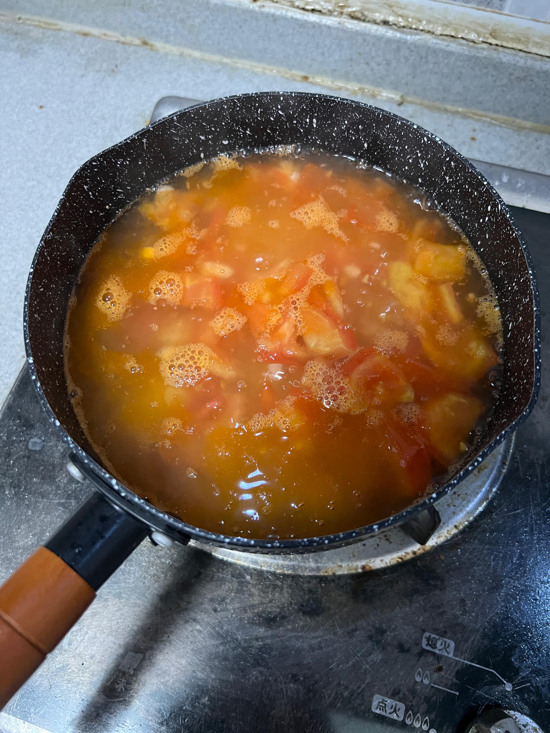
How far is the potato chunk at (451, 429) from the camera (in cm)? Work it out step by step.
Opposite edges: (449, 393), (449, 464)
Actual size ≈ 3.2 cm
Size in the image = 464 - 393 = 71 px
Focal length ≈ 620 px
Depth = focal length · actual size / size in the image = 620 · 3.2 / 71 = 27.9 cm
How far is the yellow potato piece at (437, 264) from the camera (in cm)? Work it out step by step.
Opposite edges: (414, 261), (466, 261)
Actual size ≈ 2.6 cm
Size in the image = 466 - 414 = 52 px
Depth = focal length · actual size / size in the image = 620 · 2.6 / 52 = 31.0 cm
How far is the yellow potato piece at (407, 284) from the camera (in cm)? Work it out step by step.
Opposite edges: (389, 264), (427, 310)
Actual size ≈ 2.9 cm
Size in the image = √((427 - 389)² + (310 - 264)²) = 60 px
Depth = focal length · actual size / size in the image = 620 · 2.9 / 60 = 30.0 cm
